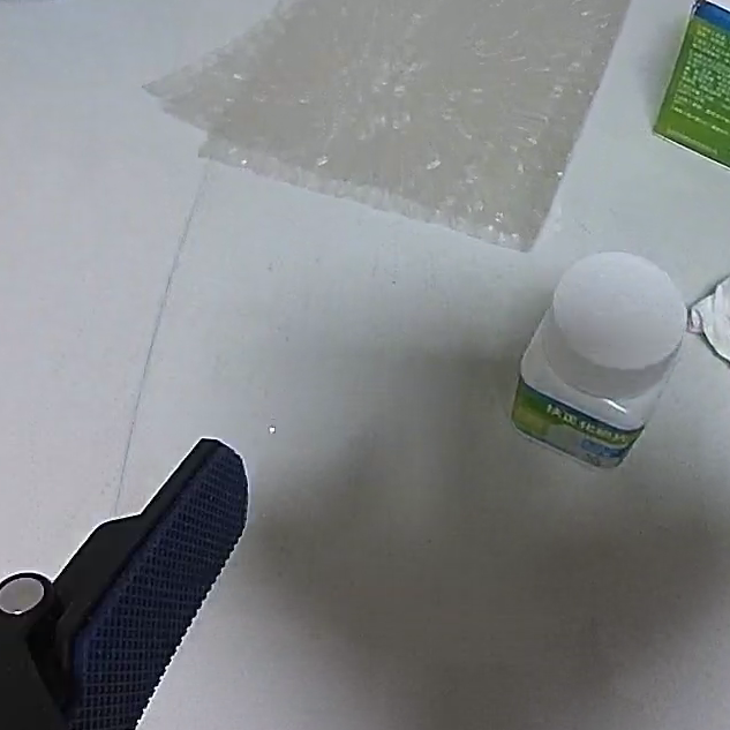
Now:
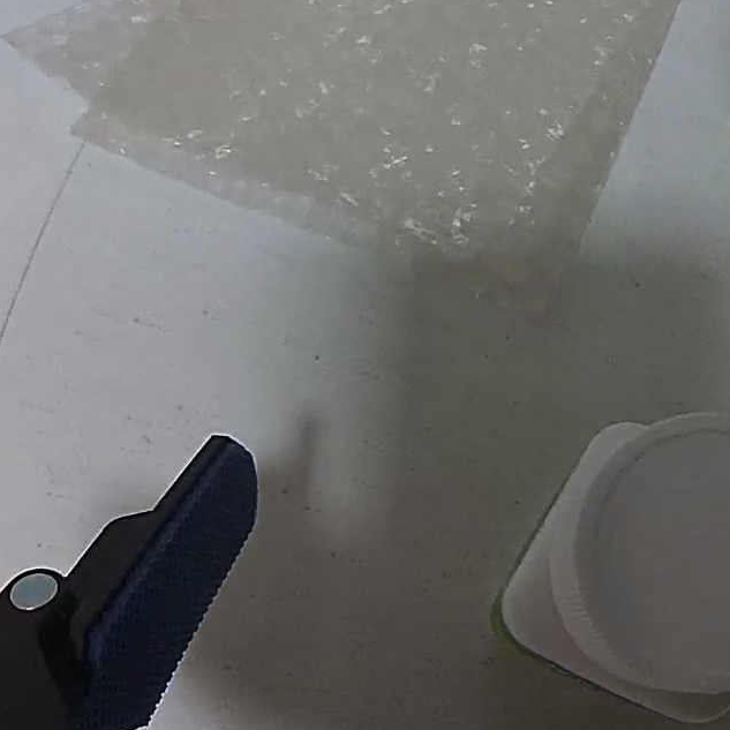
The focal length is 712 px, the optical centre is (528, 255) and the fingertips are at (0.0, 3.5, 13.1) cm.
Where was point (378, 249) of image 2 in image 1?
[427, 220]
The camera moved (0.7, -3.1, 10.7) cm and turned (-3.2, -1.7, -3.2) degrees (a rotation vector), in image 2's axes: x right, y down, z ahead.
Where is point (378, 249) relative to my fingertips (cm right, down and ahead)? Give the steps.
Match in image 1: (427, 220)
Lens distortion: small
With the camera's turn undone = (427, 220) rotated by (3.2, 1.7, 3.2) degrees = (451, 175)
Parallax in y = 175 - 249 = -74 px
Pixels from centre = 175 - 255 = -80 px
Depth = (focal length * move down - pixels from centre * move ahead) / parallax = (712 * (-3.1) - (-80) * 10.7) / (-74) = (-2207.2 - (-856)) / (-74) = -1351.2 / (-74) = 18.3 cm
Right of the camera = (x - centre x) * depth / focal length = (378 - 528) * 18.3 / 712 = -3.9 cm
Down from the camera = (y - centre y) * depth / focal length = (249 - 255) * 18.3 / 712 = -0.2 cm
Offset = (right, down, depth) - fingertips = (-3.9, -0.2, 18.3) - (0.0, 3.5, 13.1) = (-3.9, -3.7, 5.2) cm
Would the fingertips close on that exact spot? no
